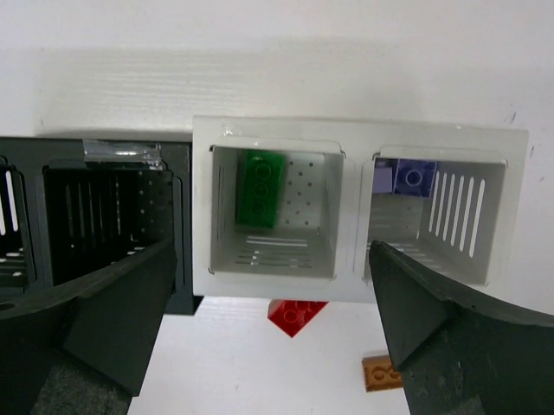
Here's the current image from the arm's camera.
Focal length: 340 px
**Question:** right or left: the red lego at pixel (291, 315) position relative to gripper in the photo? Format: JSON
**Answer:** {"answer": "right"}

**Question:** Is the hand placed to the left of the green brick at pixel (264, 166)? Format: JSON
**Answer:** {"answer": false}

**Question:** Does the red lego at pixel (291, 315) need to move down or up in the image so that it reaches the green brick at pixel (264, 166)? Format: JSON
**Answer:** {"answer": "up"}

